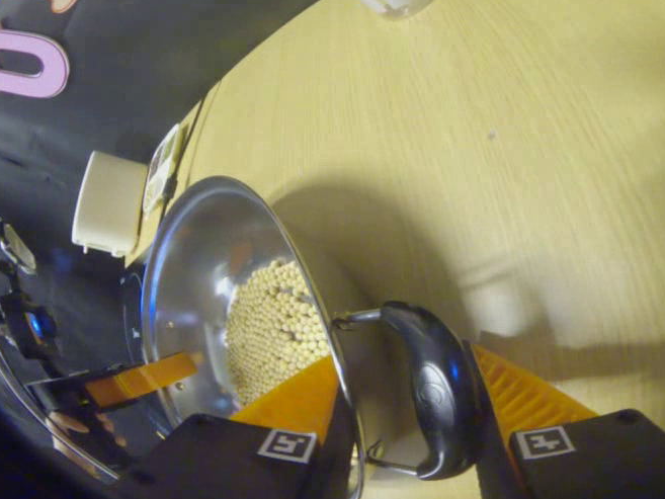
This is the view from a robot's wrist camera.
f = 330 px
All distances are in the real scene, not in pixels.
The segment joining point [229, 345] and point [627, 52] has a length of 41.5 centimetres.
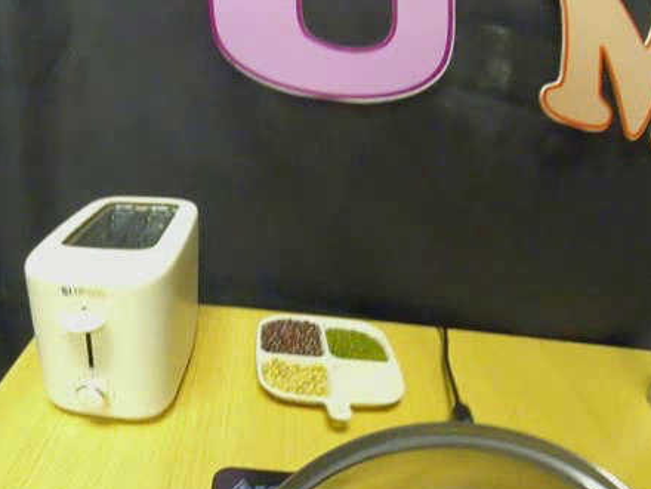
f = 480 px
The segment joining point [12, 21] and point [412, 313] has a length of 66.9 centimetres.
